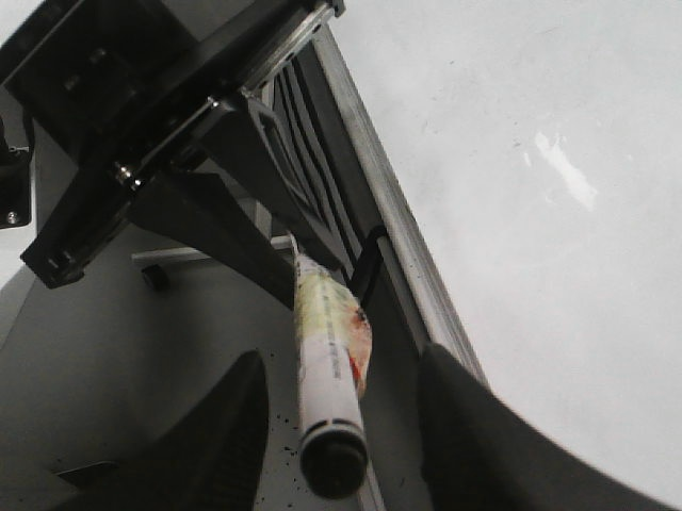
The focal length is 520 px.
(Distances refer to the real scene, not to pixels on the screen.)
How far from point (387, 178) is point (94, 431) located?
98.7 centimetres

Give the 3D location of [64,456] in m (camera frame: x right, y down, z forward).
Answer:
(-0.550, 0.415, 1.031)

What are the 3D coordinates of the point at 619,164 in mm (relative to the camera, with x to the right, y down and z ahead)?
(134, -39, 257)

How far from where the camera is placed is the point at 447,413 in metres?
0.090

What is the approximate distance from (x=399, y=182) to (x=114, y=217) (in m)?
0.197

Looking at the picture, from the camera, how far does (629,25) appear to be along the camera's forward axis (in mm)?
274

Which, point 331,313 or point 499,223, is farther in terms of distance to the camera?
point 499,223

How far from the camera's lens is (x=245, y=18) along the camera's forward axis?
0.176 m

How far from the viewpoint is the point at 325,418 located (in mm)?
104

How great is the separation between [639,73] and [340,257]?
18.8 centimetres

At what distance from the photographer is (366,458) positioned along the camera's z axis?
99 millimetres

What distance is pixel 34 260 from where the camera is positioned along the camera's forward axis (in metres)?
0.204

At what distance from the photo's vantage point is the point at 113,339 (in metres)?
1.190

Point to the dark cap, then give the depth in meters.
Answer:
(333, 461), 0.099 meters

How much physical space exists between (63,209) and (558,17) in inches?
10.95

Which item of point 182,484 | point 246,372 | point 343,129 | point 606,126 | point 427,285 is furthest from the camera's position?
point 343,129

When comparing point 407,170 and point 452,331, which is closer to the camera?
point 452,331

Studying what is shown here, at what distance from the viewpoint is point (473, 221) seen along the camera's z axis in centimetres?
30.3
